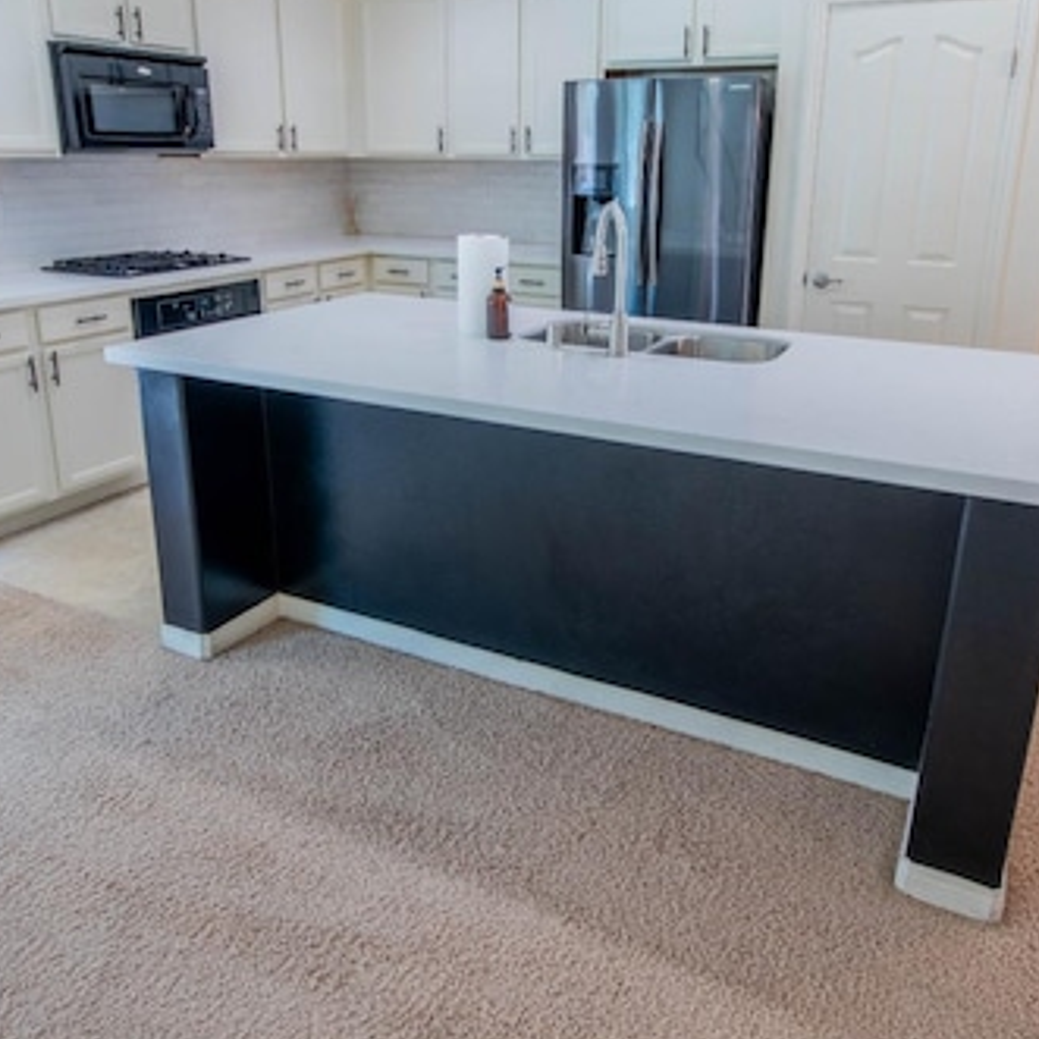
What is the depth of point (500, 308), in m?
2.45
